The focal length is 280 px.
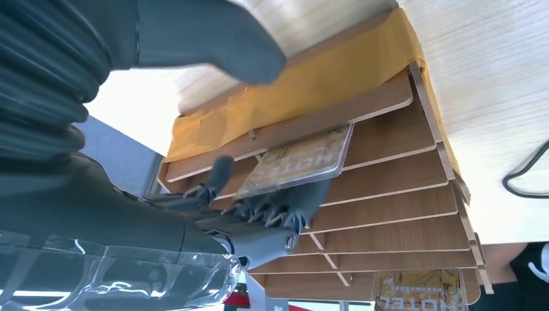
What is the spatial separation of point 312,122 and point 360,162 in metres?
0.034

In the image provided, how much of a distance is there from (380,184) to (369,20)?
0.320 feet

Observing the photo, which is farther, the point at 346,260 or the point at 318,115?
the point at 346,260

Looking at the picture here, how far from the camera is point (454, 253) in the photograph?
0.175m

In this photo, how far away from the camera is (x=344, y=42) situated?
16.6cm

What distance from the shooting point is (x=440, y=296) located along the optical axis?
16.8 centimetres

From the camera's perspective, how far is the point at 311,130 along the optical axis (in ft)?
0.488

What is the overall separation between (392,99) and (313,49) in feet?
0.247

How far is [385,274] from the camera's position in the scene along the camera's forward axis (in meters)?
0.196

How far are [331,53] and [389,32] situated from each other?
0.034 m

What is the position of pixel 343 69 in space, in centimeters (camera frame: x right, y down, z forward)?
(3.9, -5.0, 15.6)

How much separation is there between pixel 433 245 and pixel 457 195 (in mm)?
38

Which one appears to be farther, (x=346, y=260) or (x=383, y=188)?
(x=346, y=260)

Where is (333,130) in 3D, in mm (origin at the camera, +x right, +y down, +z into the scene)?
(31, -15, 143)

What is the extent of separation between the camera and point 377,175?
16.4 cm

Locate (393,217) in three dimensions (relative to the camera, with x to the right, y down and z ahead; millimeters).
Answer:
(72, 35, 166)

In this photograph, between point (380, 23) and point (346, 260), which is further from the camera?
point (346, 260)

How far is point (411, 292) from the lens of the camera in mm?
178

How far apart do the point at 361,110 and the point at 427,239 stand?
0.099 m

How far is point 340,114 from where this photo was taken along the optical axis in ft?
0.469

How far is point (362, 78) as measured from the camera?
14.5 centimetres
